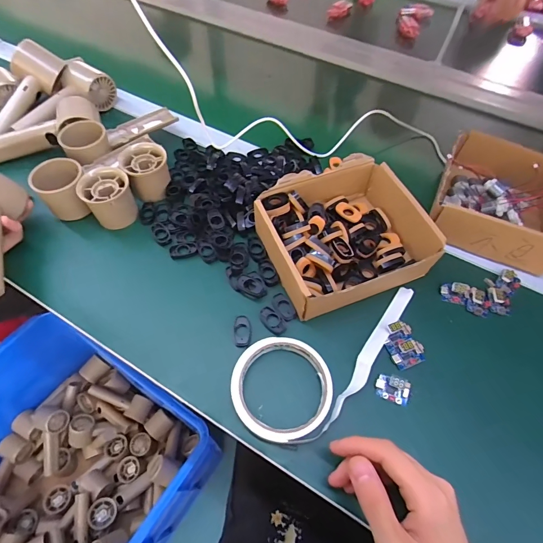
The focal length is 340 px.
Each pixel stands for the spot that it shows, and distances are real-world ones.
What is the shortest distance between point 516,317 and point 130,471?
874mm

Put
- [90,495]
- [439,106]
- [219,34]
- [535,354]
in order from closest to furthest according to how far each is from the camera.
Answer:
[535,354], [90,495], [439,106], [219,34]

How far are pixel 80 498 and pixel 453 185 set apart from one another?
95.4 centimetres

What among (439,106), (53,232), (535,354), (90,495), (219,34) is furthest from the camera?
(219,34)

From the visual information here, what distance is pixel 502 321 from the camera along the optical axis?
1.191 feet

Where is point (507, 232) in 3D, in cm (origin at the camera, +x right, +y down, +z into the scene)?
(25.4, -4.2, 37.0)

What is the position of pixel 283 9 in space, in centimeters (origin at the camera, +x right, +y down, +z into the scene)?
(2.6, -58.9, 77.2)

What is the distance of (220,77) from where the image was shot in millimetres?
1292

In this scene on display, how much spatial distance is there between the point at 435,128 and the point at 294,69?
1.772 ft

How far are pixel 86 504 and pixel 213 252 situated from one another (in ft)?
2.367

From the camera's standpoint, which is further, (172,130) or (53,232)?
(172,130)

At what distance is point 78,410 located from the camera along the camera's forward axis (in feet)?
2.873

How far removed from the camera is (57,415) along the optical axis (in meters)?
0.798

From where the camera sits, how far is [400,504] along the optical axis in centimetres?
24.3

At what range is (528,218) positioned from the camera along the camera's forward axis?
1.530 ft

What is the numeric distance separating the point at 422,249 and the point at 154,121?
1.328 ft

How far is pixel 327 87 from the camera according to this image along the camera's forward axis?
1.237 m

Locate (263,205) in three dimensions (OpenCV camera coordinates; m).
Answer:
(-0.009, -0.073, 0.378)

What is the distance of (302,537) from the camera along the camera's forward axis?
0.410 m

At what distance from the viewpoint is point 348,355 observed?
0.362 metres

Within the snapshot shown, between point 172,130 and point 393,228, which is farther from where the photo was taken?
point 172,130

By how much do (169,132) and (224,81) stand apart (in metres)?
0.929

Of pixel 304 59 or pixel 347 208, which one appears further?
pixel 304 59
